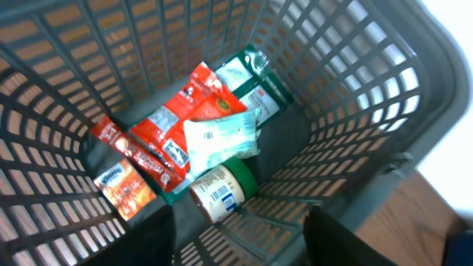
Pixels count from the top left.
Operator: The barcode label near column 179, row 157 is to the right of the end effector, true? (yes/no)
Robot: no
Operator: side-to-side offset of the packet near column 122, row 185 from fingertips
(in inches) Round it.
Robot: left 6 inches
Operator: How far must the end effector move forward until its tips are level with the green lid? (in inches) Round it.
Robot: 9 inches
